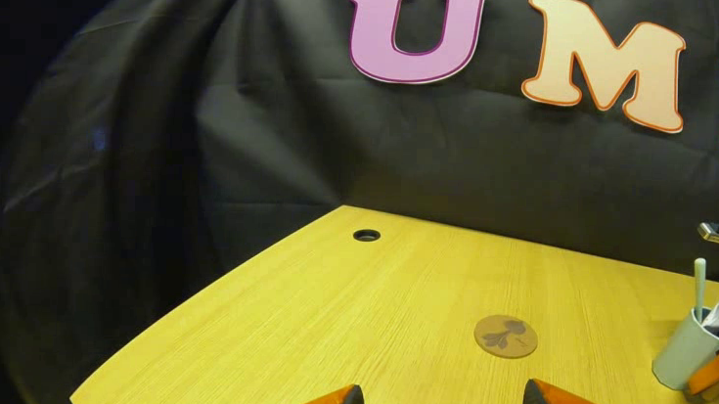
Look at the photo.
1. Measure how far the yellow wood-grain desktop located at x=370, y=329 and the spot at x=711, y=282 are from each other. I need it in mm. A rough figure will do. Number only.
802
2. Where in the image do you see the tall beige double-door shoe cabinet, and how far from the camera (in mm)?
Not visible
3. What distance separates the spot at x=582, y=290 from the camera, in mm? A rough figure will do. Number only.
402
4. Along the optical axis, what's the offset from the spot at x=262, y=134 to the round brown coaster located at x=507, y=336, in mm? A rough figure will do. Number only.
-401
